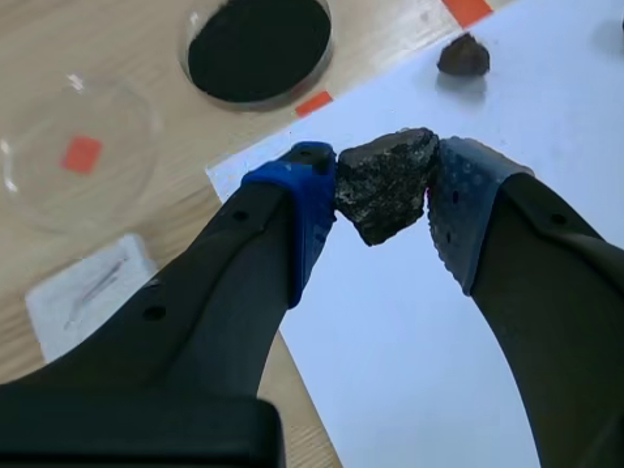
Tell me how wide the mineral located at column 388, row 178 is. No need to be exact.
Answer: about 2 centimeters
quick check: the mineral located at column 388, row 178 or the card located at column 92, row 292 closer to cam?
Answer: the mineral
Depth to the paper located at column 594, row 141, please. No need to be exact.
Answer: about 25 centimeters
